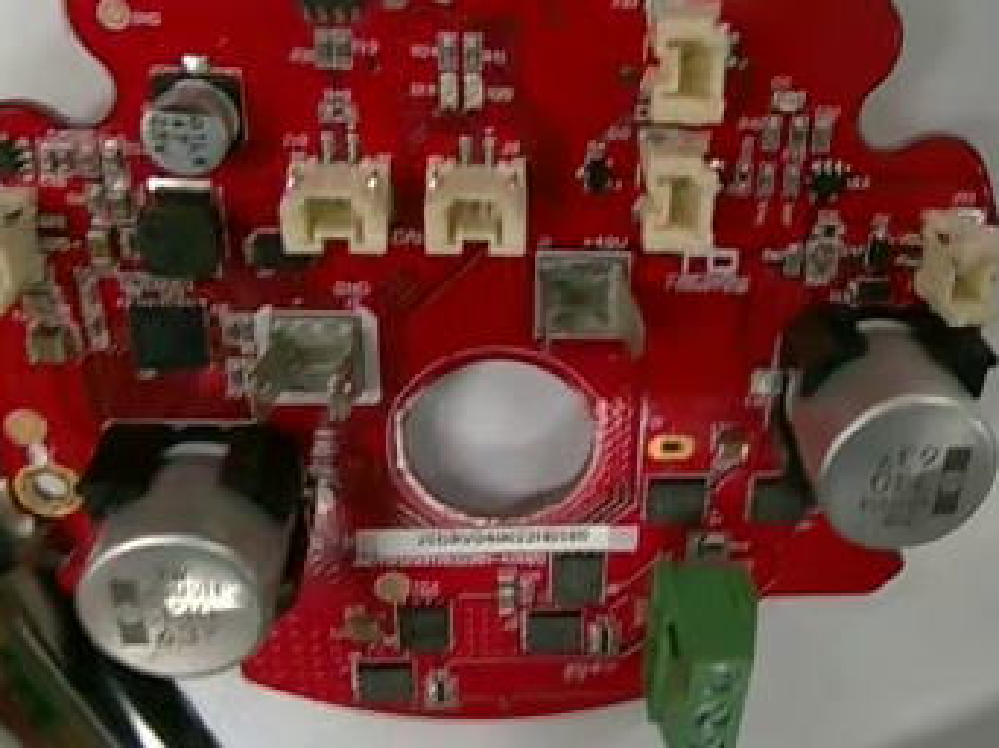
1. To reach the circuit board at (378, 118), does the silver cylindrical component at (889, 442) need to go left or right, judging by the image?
left
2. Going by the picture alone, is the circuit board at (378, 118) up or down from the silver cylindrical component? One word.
up
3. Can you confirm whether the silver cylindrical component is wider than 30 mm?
no
